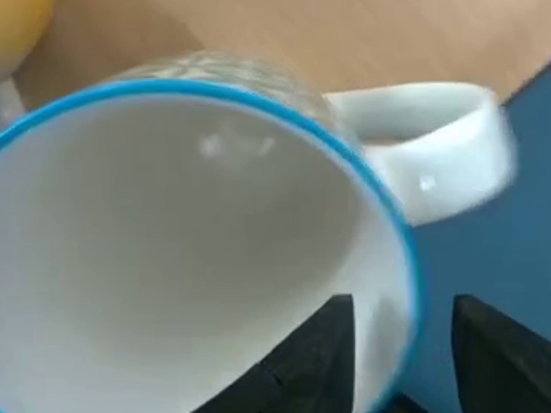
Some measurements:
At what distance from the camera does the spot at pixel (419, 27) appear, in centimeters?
18.4
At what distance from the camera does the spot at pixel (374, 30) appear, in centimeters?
18.5
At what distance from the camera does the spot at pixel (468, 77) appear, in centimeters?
19.2
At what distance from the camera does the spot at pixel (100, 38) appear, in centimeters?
19.3
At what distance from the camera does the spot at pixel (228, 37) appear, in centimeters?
18.7
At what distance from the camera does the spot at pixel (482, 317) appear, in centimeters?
8.8
